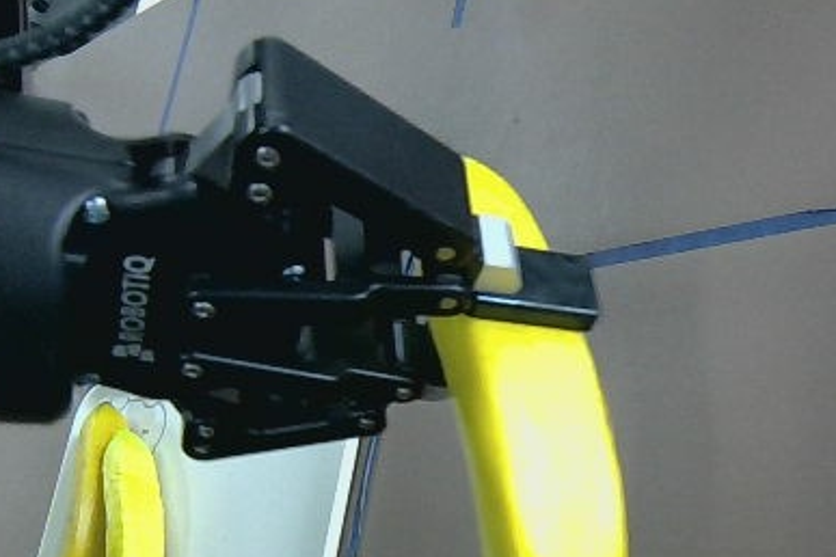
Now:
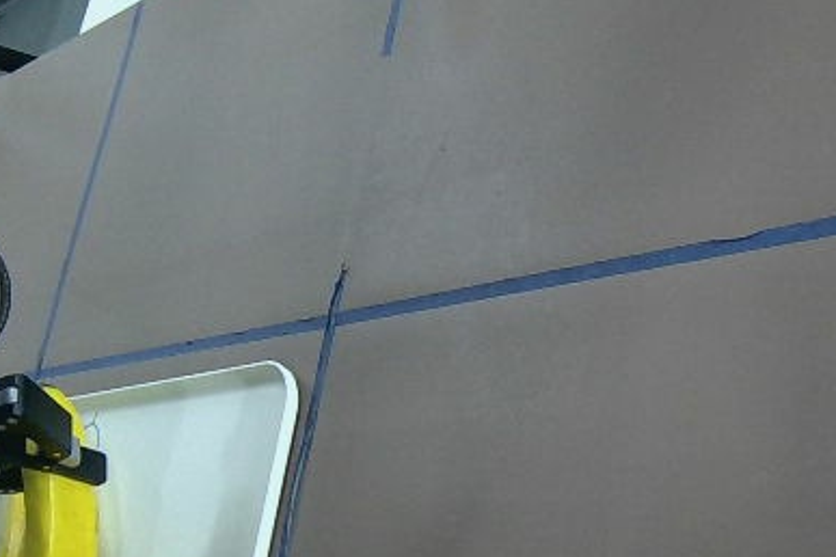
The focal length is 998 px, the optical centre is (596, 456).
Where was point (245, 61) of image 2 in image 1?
[309, 36]
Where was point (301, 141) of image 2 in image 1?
hidden
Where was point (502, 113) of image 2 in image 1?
[579, 83]
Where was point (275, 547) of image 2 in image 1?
[347, 528]
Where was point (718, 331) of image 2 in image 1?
[815, 305]
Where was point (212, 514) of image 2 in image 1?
[282, 494]
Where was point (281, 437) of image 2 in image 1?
hidden
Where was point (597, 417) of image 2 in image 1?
[685, 395]
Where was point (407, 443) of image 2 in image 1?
hidden
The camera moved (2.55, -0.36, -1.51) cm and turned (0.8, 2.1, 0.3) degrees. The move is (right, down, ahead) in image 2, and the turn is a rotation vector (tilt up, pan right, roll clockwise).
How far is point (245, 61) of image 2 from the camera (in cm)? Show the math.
Same point in image 1: (309, 36)
Lens distortion: small
With the camera's turn undone = (309, 36) rotated by (-0.8, -2.1, -0.3) degrees = (269, 49)
Parallax in x = 269 - 245 = 24 px
Pixels from centre = 269 - 596 = -327 px
Depth = (focal length * move right - pixels from centre * move ahead) / parallax = (998 * 2.55 - (-327) * (-1.51)) / 24 = (2544.9 - 493.77) / 24 = 2051.13 / 24 = 85.5 cm
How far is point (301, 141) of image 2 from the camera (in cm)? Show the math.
Same point in image 1: hidden, so can't triangulate
Depth by eye: about 75.1 cm
